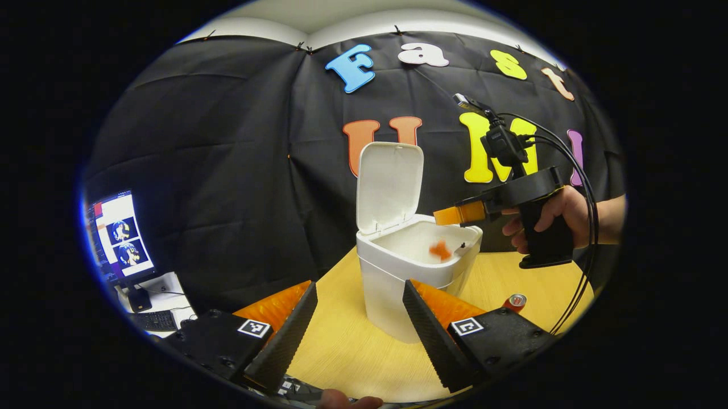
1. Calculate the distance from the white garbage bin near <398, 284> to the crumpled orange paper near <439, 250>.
19.4 centimeters
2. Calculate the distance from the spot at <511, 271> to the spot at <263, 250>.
100.3 centimeters
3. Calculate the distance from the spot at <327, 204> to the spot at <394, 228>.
45.8 centimeters
